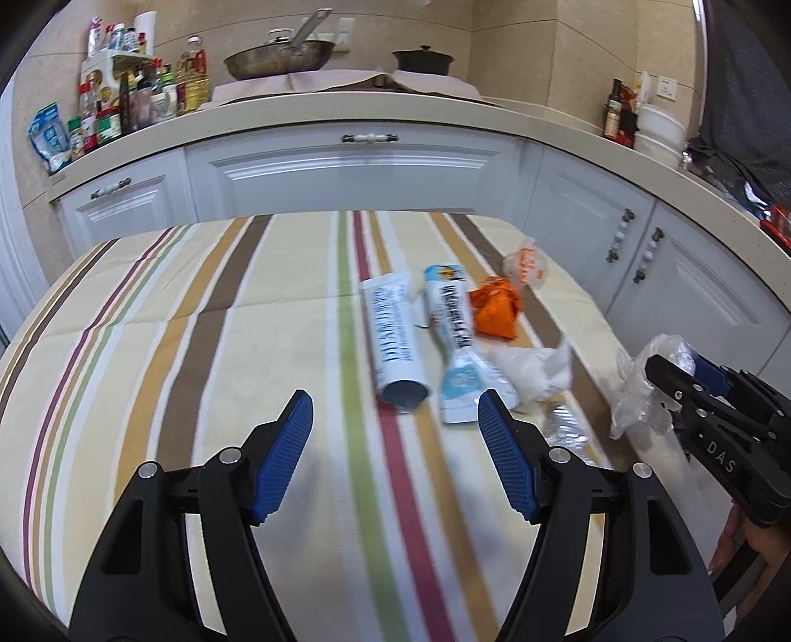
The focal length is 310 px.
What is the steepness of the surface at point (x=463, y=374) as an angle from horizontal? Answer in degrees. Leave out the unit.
53
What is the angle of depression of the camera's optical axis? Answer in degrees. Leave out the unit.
41
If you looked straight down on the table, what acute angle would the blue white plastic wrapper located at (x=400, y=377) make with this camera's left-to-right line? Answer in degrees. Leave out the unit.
81
